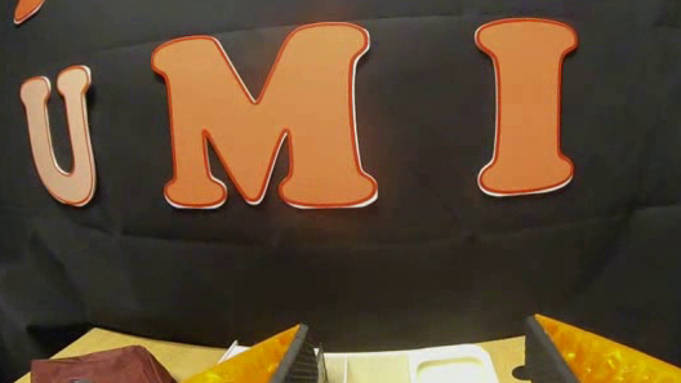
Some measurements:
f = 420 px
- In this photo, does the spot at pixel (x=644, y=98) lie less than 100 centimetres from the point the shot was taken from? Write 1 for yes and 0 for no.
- 1
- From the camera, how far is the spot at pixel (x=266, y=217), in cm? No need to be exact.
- Depth: 66 centimetres.
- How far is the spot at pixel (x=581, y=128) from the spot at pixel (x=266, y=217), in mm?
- About 530 millimetres, straight-line.
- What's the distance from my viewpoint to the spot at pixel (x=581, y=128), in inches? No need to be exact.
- Looks like 22 inches.
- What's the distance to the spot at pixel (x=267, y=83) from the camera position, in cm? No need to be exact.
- It's roughly 59 centimetres from the lens.
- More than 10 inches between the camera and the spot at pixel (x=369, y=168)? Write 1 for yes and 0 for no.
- 1
